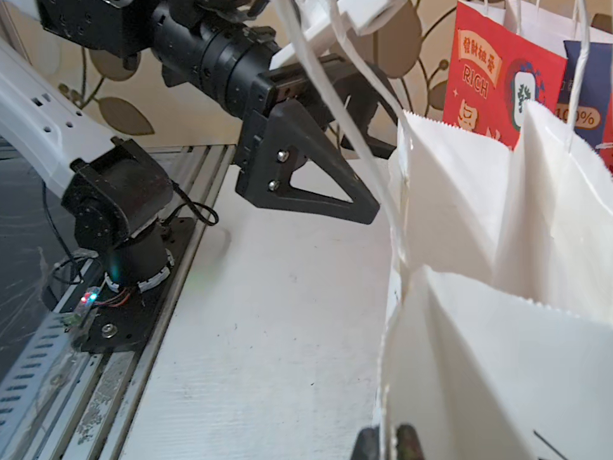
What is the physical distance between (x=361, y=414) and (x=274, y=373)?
0.311 feet

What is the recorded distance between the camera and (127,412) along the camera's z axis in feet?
1.39

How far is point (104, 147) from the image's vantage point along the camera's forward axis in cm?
47.0

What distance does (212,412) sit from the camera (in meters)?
0.41

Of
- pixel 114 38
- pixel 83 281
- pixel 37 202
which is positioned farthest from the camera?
pixel 37 202

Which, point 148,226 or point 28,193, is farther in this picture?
point 28,193

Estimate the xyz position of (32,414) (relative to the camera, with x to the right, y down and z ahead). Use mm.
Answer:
(-235, 151, 438)

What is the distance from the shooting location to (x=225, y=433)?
0.39 metres

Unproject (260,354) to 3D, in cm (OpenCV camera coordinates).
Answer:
(-4.1, 11.6, 45.0)

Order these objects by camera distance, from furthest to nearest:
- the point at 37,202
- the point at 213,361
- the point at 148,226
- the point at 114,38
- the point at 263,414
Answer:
the point at 37,202
the point at 148,226
the point at 213,361
the point at 263,414
the point at 114,38

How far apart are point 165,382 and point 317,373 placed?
0.474ft

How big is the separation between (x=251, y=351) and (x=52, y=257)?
1.016 ft

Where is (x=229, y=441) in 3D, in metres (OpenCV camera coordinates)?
(-0.060, 0.167, 0.388)

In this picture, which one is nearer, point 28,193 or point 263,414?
point 263,414

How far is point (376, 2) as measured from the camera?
24.5cm

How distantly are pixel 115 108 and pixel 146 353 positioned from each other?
0.47 meters

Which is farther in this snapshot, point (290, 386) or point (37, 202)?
point (37, 202)

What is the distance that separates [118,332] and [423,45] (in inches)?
22.49

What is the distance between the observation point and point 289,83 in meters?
0.28

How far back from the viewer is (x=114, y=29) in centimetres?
31.6

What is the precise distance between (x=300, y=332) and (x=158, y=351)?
0.14 meters

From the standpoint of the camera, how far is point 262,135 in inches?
10.74

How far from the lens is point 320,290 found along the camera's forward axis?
0.51 meters
